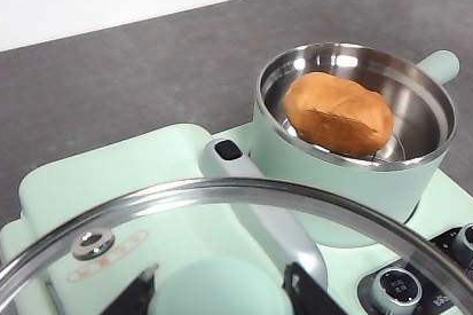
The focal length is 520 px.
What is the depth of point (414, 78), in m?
0.462
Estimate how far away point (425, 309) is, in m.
0.370
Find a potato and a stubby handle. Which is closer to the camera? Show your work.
Potato: pixel (345, 118), depth: about 41.6 cm
Stubby handle: pixel (439, 64), depth: about 49.1 cm
Compare the depths: 41.6 < 49.1
Closer to the camera: potato
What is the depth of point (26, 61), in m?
0.671
